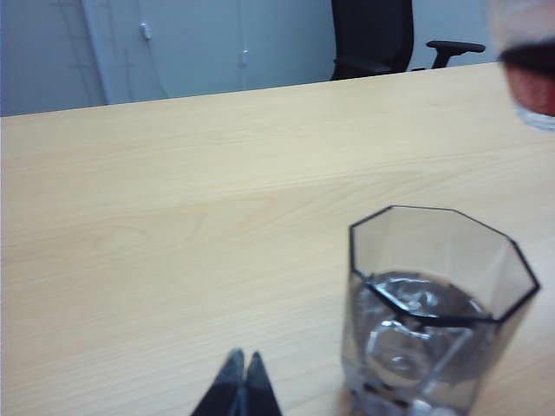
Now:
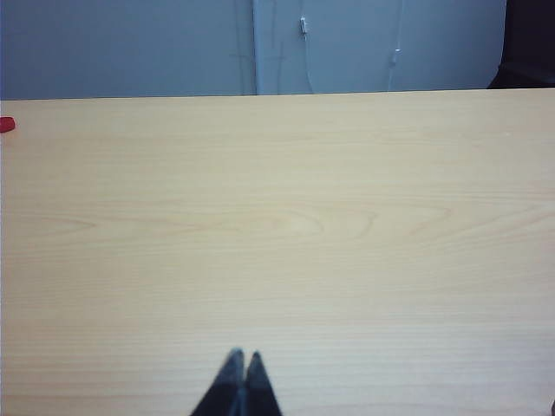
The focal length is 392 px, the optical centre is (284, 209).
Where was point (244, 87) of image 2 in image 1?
[90, 98]
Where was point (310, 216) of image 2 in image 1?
[136, 227]
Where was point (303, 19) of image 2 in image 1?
[143, 24]
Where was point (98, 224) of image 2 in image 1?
out of view
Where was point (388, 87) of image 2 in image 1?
[244, 88]
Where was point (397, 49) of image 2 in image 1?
[245, 50]
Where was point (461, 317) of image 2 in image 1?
[278, 296]
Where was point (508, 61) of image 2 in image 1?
[341, 55]
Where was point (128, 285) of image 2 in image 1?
out of view
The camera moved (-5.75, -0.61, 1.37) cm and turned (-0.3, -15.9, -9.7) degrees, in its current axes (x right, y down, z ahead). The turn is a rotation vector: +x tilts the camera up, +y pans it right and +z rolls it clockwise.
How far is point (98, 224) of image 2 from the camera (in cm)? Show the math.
Same point in image 1: out of view, so can't triangulate
Estimated depth ~ 37.3 cm
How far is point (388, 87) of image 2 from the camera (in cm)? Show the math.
Same point in image 1: (244, 88)
Lens distortion: small
Without the rotation = (244, 88) rotated by (0.3, 15.9, 9.7) degrees = (375, 88)
Parallax in x = 375 - 388 = -13 px
Pixels from centre = 375 - 284 = 91 px
Depth = (focal length * move right - pixels from centre * move ahead) / parallax = (392 * (-5.75) - 91 * 1.37) / (-13) = (-2254 - 124.67) / (-13) = -2378.67 / (-13) = 183.0 cm
